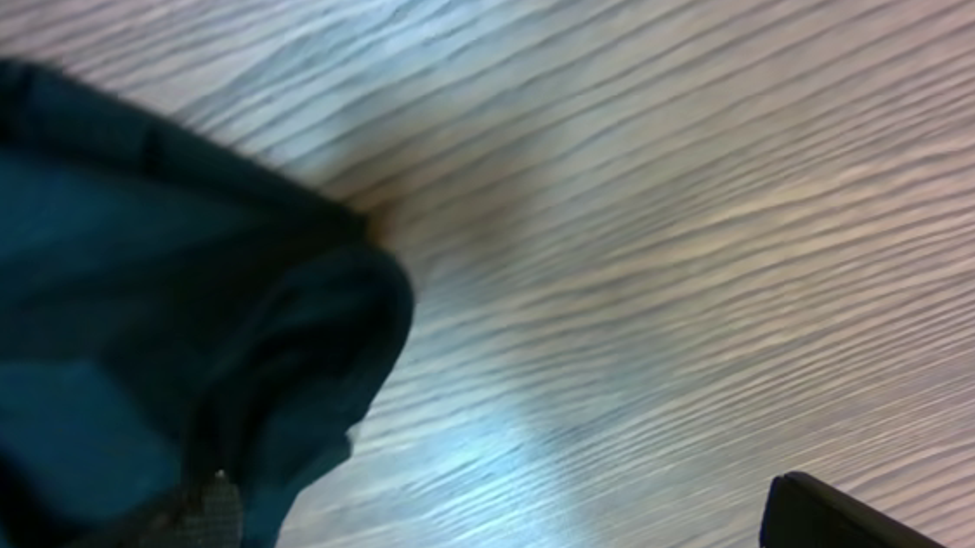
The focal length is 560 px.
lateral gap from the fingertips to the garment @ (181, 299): 13 cm to the left
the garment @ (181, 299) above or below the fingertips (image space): above
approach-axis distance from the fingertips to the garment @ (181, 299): 13 cm
